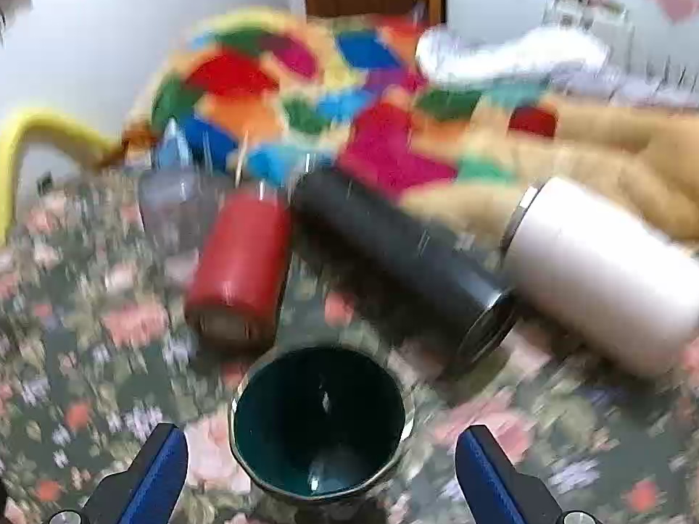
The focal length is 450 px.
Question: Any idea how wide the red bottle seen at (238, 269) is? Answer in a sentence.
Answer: The width of the red bottle seen at (238, 269) is 6.0 cm.

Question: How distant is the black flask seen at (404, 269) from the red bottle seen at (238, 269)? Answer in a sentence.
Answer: Measured in 3D, the distance from the red bottle seen at (238, 269) to the black flask seen at (404, 269) is 10.3 cm.

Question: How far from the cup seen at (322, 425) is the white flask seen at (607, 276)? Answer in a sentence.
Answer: The white flask seen at (607, 276) and the cup seen at (322, 425) sit about 18.5 cm from each other.

